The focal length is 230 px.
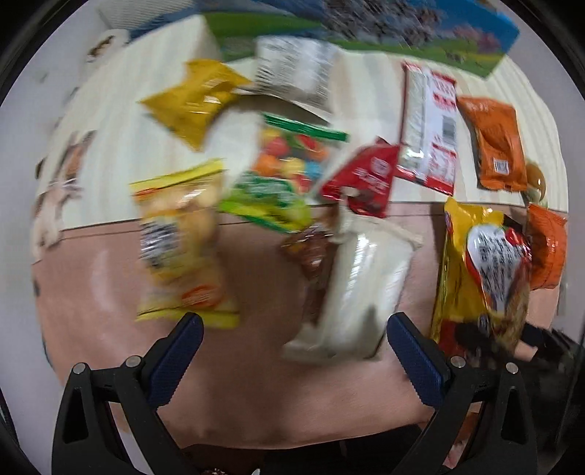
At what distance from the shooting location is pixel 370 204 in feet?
0.496

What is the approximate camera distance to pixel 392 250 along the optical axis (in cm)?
14.4

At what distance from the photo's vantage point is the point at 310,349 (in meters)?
0.148

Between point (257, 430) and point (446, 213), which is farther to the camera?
point (257, 430)

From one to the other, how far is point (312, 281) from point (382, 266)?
51 millimetres

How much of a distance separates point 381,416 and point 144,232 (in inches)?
10.84

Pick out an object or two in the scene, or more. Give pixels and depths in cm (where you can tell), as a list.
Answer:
- white pack (361,288): 14.3 cm
- green candy bag (285,171): 15.7 cm
- yellow pouch (193,98): 14.9 cm
- pink blanket (238,394): 16.4 cm
- yellow biscuit pack (179,240): 16.1 cm
- blue cardboard box (402,26)

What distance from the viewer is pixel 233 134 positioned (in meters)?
0.163

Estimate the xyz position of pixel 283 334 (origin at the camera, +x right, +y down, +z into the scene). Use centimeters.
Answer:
(-0.7, 6.5, 16.3)

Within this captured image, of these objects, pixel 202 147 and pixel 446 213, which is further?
pixel 202 147

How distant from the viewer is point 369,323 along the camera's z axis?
0.142 meters

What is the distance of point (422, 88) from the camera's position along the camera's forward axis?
147 mm

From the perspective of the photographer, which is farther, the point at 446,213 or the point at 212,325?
the point at 212,325

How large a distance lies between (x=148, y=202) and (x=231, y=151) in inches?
3.39

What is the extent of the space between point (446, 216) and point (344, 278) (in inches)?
3.62

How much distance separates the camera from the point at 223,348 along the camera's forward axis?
164 mm

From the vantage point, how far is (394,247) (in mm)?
144

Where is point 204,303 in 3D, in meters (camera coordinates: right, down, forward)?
(-0.068, 0.043, 0.162)
